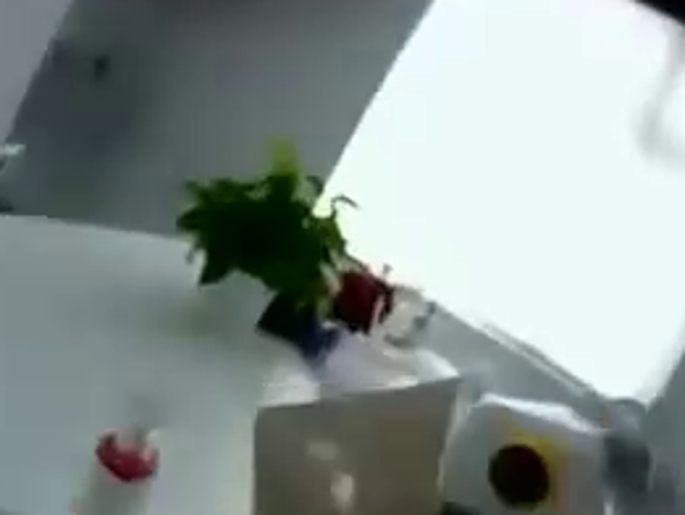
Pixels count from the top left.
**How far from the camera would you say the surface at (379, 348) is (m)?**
0.90 metres.

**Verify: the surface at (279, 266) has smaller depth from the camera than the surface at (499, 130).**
Yes.

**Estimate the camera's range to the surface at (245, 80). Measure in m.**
2.74 metres.

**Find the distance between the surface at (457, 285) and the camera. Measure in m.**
2.39 metres.

